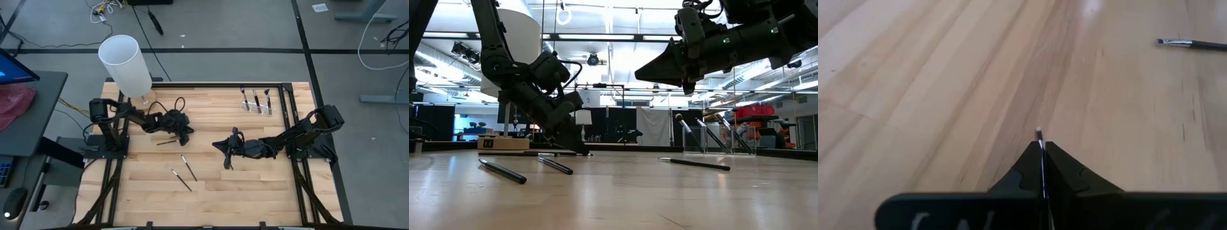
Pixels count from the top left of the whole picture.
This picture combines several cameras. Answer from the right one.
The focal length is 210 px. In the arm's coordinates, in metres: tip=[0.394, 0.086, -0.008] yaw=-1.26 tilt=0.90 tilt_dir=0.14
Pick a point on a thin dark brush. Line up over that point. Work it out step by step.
Thin dark brush: at (1040, 135)
Where the gripper would land: (1043, 152)
Error right in the image ≈ -0.002 m
Error up in the image ≈ 0.009 m
Image right, in the arm's axes = (cos(yaw), sin(yaw)) = (cos(-1.26), sin(-1.26)) = (0.306, -0.952)
Image up, in the arm's axes = (-sin(yaw), cos(yaw)) = (0.952, 0.306)
Move = error right × image right + error up × image up = -0.002 × (0.306, -0.952) + 0.009 × (0.952, 0.306) = (0.008, 0.005) m
Goal = tip + move = (0.394, 0.086) + (0.008, 0.005) = (0.402, 0.091) m
Length of the move = √(0.008² + 0.005²) = 0.009 m
Lined up before moving (within 0.02 m)? 0.009 < 0.02, so yes
